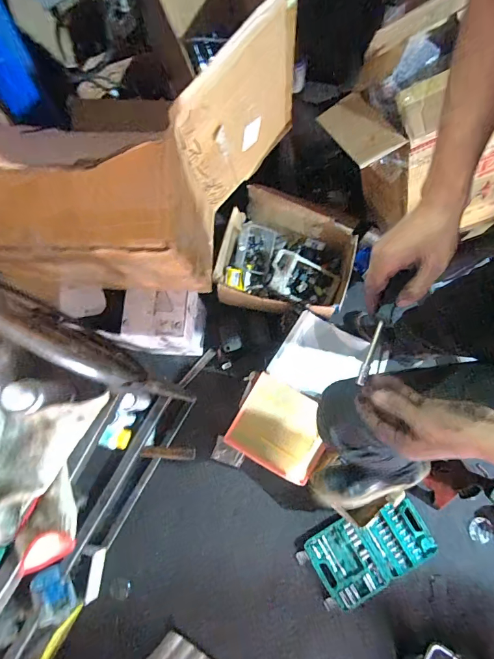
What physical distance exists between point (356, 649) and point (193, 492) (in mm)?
755

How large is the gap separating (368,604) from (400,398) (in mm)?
1191

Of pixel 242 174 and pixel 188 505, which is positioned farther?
pixel 188 505

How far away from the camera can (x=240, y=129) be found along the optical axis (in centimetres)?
92.2

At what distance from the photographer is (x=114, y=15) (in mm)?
1299

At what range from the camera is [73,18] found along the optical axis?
144.4 cm

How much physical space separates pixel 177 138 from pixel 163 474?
3.461ft

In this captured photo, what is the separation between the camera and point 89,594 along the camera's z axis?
1.028 m

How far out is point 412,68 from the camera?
3.066 feet

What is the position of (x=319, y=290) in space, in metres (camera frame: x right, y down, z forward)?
(0.265, -0.134, 1.343)

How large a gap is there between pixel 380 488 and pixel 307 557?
1.765ft

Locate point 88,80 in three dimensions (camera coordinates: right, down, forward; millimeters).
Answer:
(-503, -782, 1238)

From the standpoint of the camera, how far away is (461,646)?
1136mm

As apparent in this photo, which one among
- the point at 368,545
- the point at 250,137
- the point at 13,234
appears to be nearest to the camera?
the point at 13,234

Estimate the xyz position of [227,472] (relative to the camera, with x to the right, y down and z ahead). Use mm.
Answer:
(-70, 528, 1308)

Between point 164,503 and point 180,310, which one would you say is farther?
point 164,503

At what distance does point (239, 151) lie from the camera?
98.7cm

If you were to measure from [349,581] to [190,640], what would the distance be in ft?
1.908

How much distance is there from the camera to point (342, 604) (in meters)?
1.151

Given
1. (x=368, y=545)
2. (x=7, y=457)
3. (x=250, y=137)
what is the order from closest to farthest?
(x=7, y=457)
(x=250, y=137)
(x=368, y=545)

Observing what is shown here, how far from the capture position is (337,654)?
1.169 m

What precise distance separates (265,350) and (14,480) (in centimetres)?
91.1
